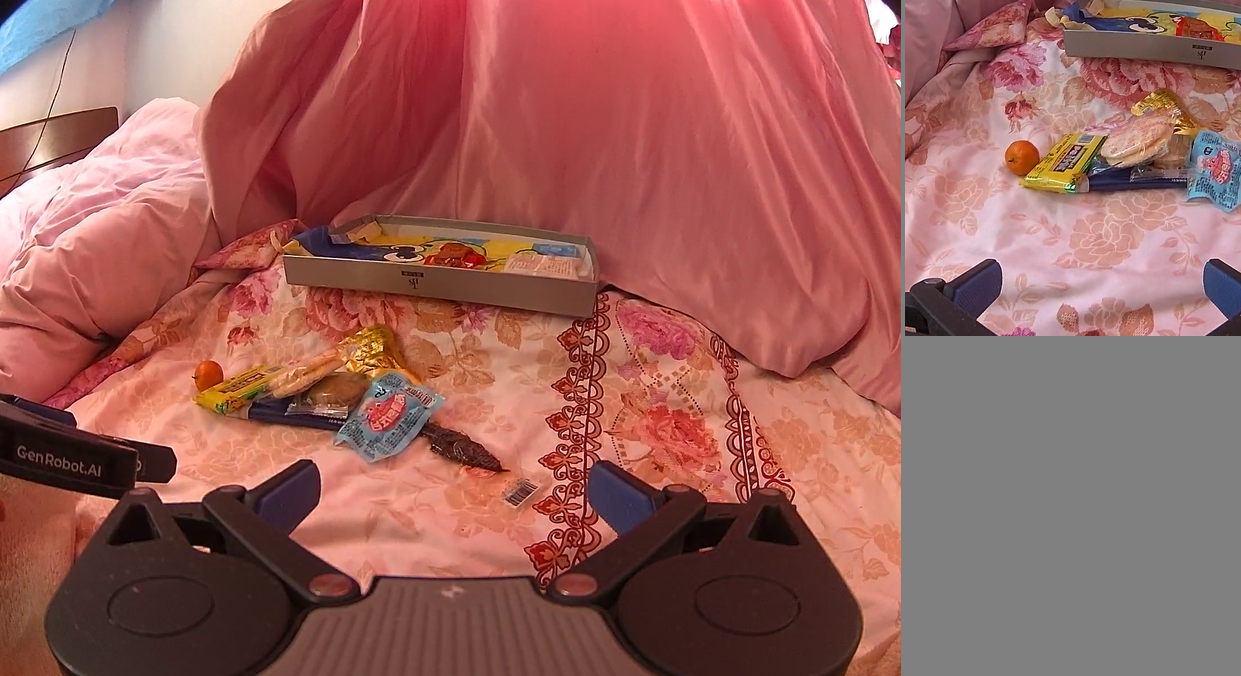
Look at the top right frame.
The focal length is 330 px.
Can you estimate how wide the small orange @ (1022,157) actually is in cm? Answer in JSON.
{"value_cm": 3.5}
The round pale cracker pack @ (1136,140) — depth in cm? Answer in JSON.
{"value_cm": 30.4}
